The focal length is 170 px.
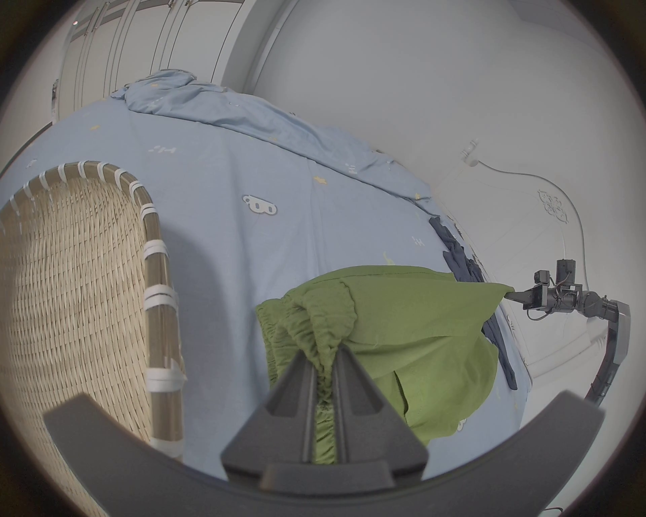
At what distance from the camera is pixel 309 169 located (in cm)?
38.5

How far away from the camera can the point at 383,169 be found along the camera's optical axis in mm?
580

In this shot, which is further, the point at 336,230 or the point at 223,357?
the point at 336,230

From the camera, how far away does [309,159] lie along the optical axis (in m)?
0.438

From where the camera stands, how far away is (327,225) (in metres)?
0.282

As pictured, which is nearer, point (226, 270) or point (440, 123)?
point (226, 270)

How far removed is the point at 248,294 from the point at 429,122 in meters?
1.879

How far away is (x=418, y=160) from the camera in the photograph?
4.358ft

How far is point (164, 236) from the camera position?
0.136 metres

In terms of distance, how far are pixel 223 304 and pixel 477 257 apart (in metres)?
1.208

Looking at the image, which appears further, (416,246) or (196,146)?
(416,246)

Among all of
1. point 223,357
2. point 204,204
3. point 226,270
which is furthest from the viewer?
point 204,204

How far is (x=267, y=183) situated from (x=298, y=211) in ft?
0.257

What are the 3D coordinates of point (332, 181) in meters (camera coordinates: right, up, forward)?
(0.022, 0.189, 0.404)

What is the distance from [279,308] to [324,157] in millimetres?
457

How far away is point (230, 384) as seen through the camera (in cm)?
10.1

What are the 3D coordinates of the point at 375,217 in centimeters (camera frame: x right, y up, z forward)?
(12.4, 9.6, 39.5)

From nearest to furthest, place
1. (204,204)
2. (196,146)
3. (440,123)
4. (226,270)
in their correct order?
(226,270)
(204,204)
(196,146)
(440,123)

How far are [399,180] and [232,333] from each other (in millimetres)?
731

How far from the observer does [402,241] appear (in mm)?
393

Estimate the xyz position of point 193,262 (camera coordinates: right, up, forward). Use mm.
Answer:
(-121, -4, 139)

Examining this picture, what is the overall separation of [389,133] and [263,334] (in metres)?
1.724

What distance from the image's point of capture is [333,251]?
25.0 centimetres
